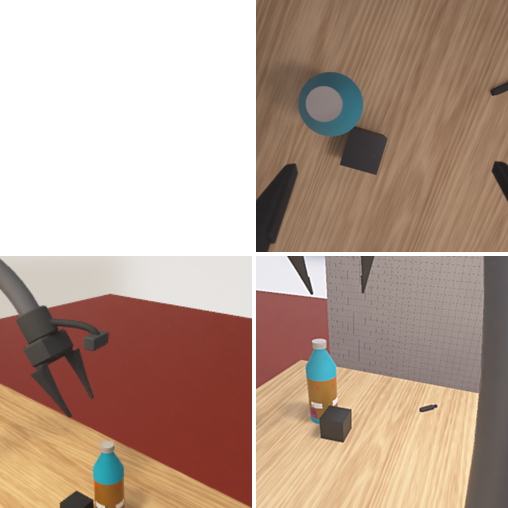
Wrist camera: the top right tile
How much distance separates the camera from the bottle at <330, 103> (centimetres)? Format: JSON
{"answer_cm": 22.4}
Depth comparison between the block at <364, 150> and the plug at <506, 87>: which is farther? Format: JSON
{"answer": "plug"}
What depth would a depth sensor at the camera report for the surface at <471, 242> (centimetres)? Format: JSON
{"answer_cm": 45.9}
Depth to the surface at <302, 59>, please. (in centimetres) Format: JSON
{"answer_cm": 41.1}
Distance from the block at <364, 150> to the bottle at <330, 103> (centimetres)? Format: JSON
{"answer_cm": 16.1}
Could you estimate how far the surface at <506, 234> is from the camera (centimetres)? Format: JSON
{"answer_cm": 46.4}
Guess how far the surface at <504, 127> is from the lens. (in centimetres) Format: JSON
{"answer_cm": 44.9}
